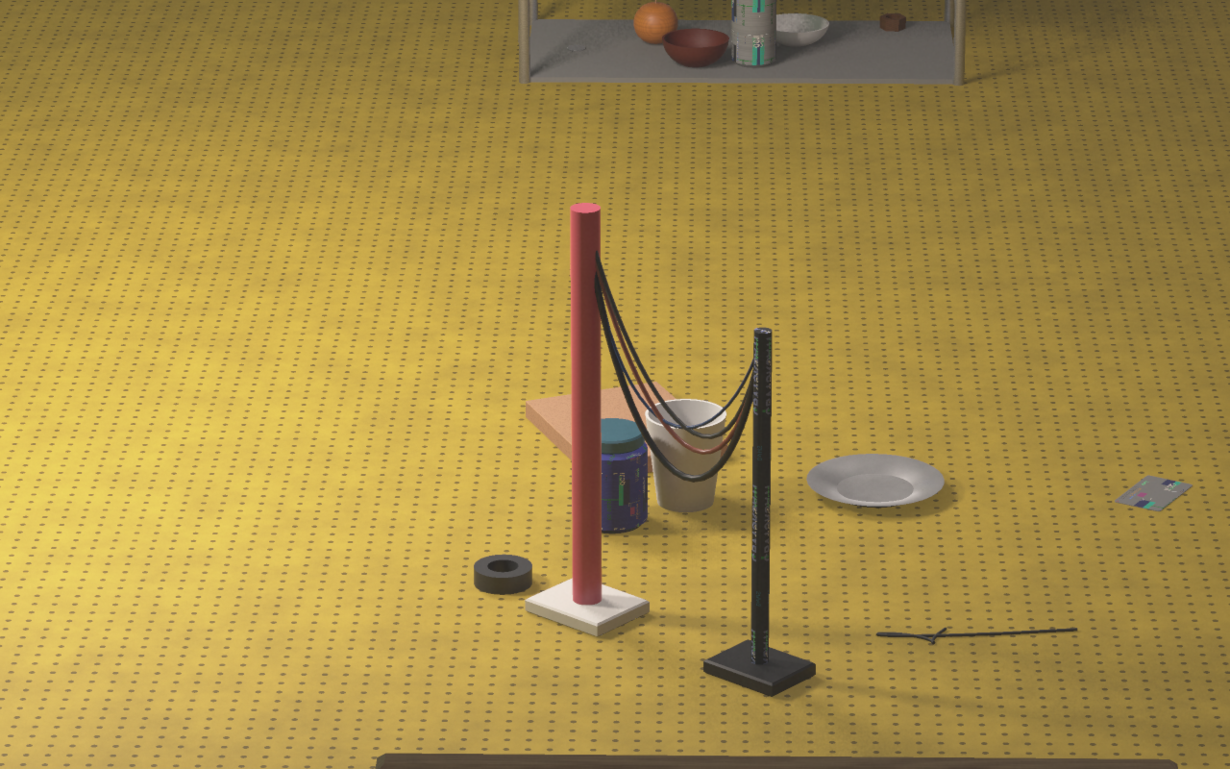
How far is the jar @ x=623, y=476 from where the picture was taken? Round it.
4.8 metres
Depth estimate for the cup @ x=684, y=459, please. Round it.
4.9 metres
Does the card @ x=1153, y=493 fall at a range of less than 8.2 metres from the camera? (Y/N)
Y
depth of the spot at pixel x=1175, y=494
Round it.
5.0 metres
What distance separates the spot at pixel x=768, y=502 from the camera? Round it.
4.5 metres
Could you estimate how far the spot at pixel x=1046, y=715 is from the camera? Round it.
4.4 metres
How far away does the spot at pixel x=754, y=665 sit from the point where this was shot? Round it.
4.5 metres
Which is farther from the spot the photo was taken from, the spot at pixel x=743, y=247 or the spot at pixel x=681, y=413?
the spot at pixel x=743, y=247
